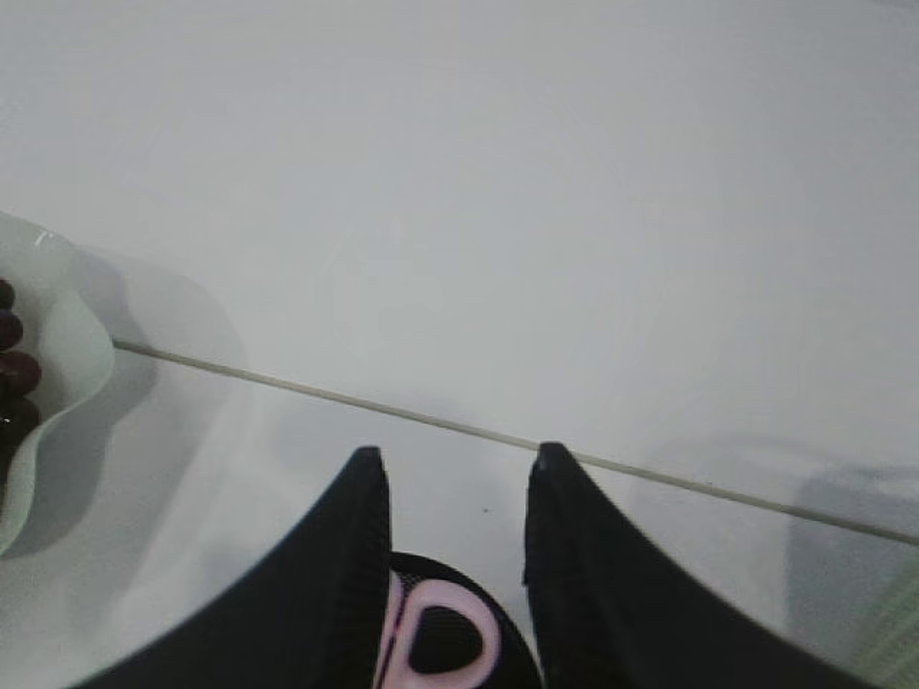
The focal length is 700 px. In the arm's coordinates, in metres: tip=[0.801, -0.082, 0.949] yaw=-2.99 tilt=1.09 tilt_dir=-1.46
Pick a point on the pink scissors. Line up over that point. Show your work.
Pink scissors: pixel (483, 617)
Spot straight below the gripper: (425, 602)
Offset right in the image ≈ 0.015 m
Offset up in the image ≈ -0.004 m
Image right, in the arm's axes = (cos(yaw), sin(yaw)) = (cos(-2.99), sin(-2.99)) = (-0.989, -0.151)
Image up, in the arm's axes = (-sin(yaw), cos(yaw)) = (0.151, -0.989)
Move = offset right × image right + offset up × image up = 0.015 × (-0.989, -0.151) + (-0.004) × (0.151, -0.989) = (-0.015, 0.002) m
Goal = tip + move = (0.801, -0.082) + (-0.015, 0.002) = (0.786, -0.080) m
Distance to move = √((-0.015)² + 0.002²) = 0.015 m
Lined up to begin with (within 0.02 m)? 0.015 < 0.02, so yes
